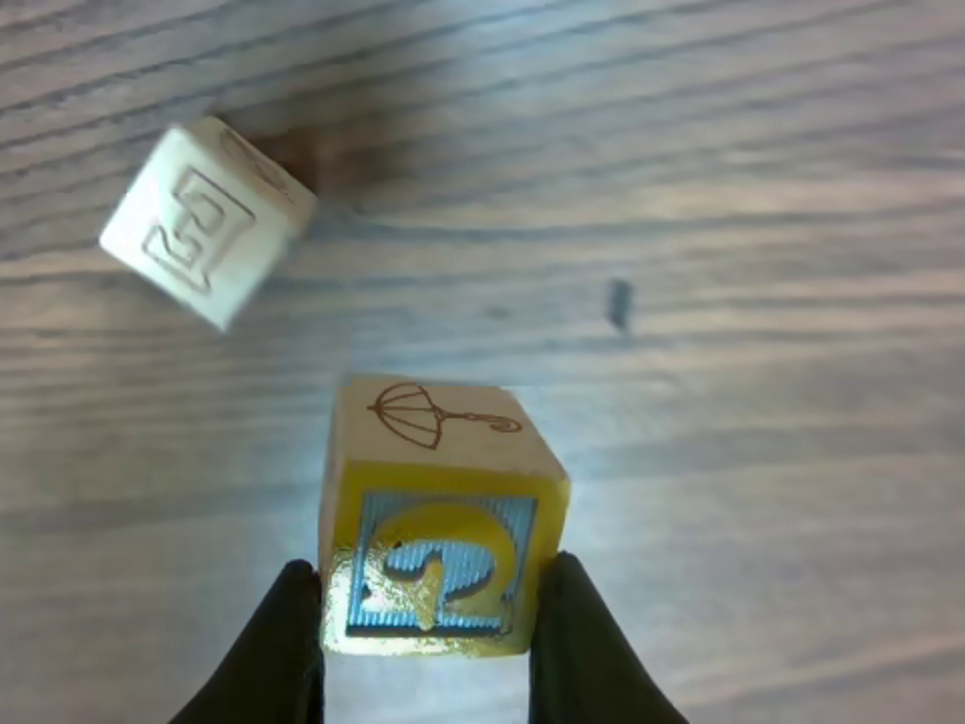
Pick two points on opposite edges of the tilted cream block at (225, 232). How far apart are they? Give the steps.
True span ≈ 3.0 cm
Opposite edges: (142, 170), (272, 267)
Apparent span = √((272 − 142)² + (267 − 170)²) = 162 px
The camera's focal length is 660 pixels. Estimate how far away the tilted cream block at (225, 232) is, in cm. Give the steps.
Distance = focal length × true span ÷ apparent span = 660 × 3.0 ÷ 162 = 12.2 cm
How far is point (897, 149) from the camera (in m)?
0.154
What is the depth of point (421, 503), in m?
0.084
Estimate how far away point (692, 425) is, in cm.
18.3
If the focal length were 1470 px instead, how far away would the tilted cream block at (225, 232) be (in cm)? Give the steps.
Distance = focal length × true span ÷ apparent span = 1470 × 3.0 ÷ 162 = 27.2 cm
